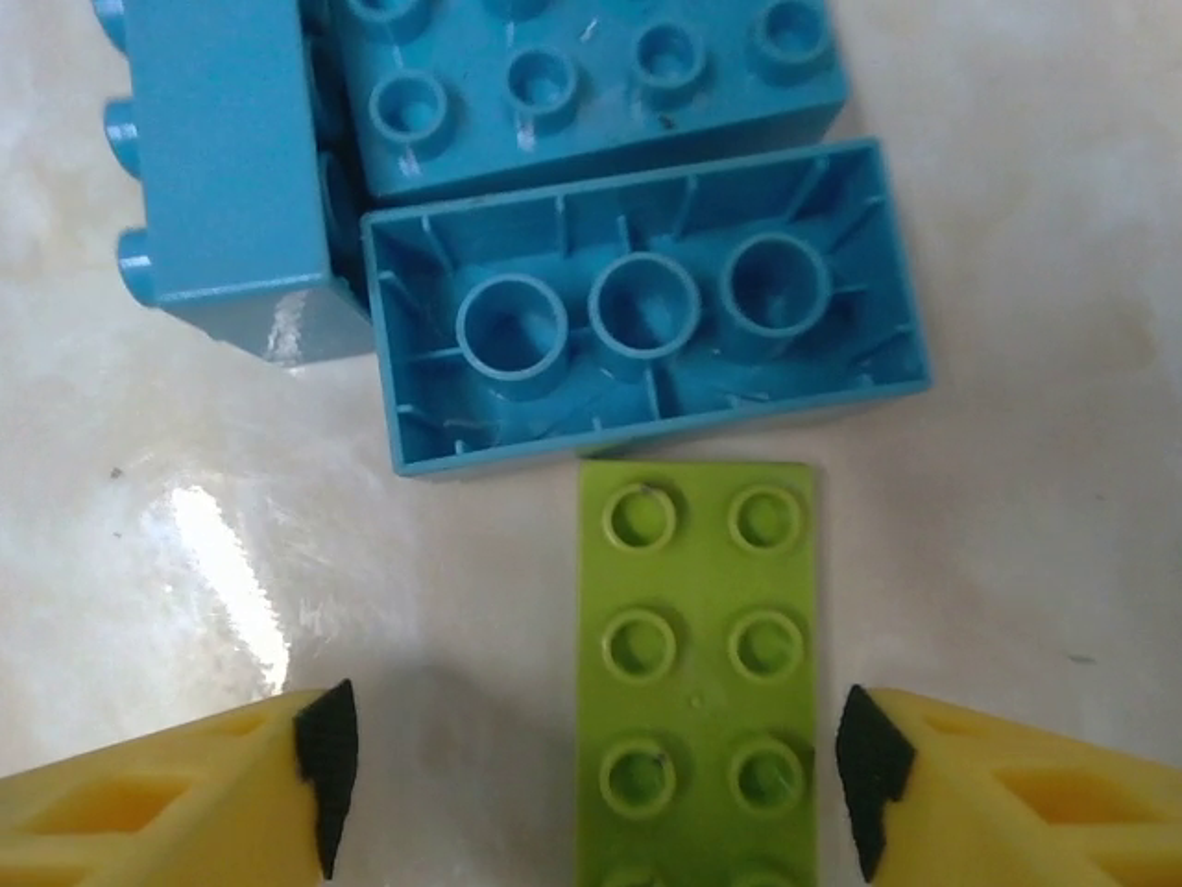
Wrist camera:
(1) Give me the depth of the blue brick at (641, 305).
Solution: 0.095 m
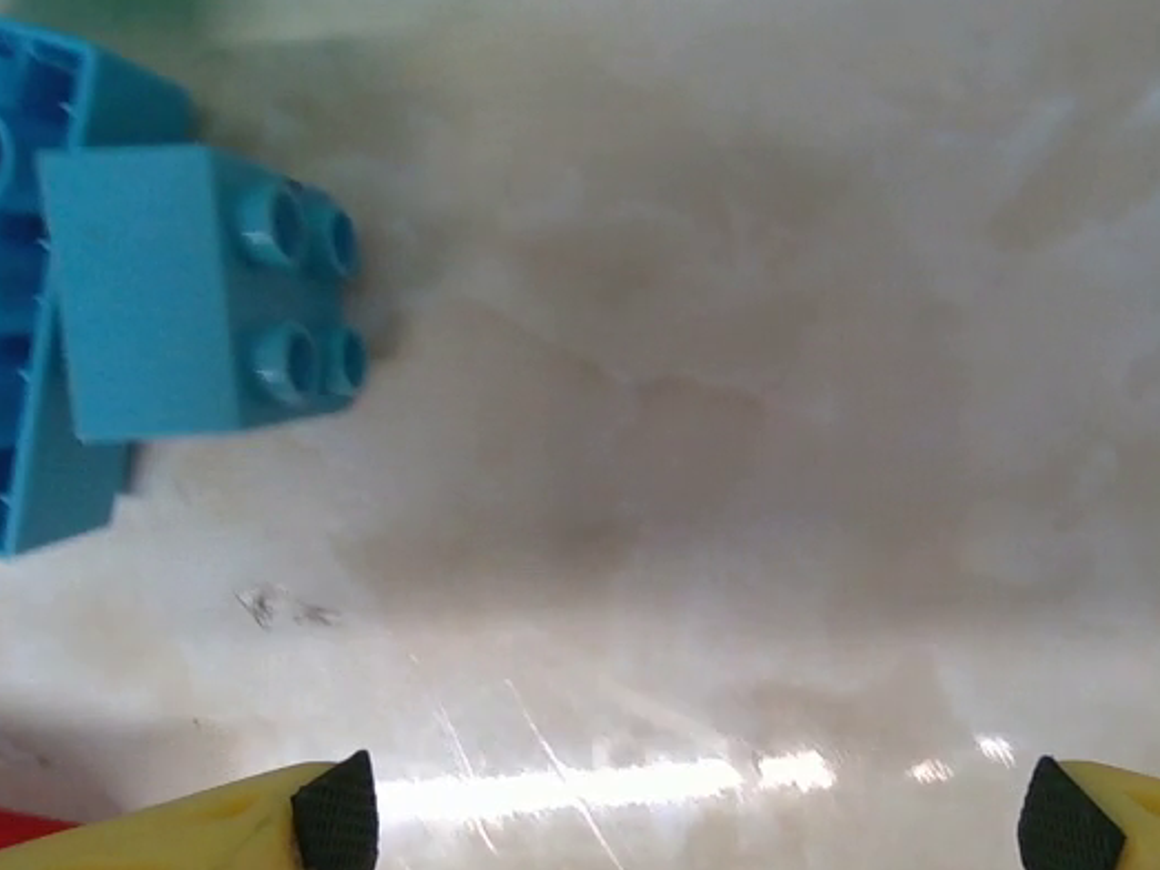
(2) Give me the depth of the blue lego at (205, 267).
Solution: 0.095 m
